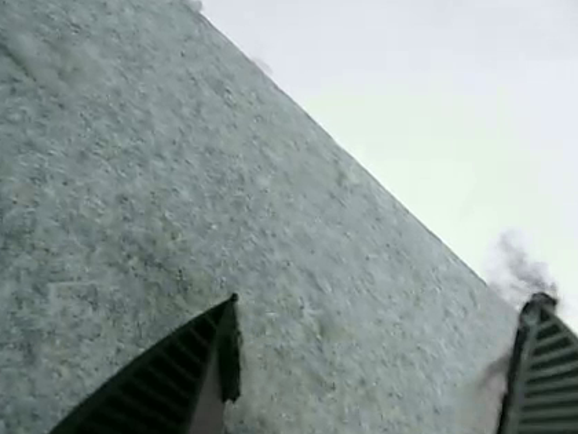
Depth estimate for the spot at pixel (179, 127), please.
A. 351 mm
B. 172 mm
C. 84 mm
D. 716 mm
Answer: A. 351 mm
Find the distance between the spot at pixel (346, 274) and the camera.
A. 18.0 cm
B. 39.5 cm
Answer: B. 39.5 cm
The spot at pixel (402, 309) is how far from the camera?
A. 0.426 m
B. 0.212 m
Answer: A. 0.426 m
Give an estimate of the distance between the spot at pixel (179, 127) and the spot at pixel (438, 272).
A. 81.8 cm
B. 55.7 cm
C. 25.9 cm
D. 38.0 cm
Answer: C. 25.9 cm
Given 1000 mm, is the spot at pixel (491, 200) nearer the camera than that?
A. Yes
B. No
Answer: A. Yes
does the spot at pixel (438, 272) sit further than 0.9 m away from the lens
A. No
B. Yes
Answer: A. No
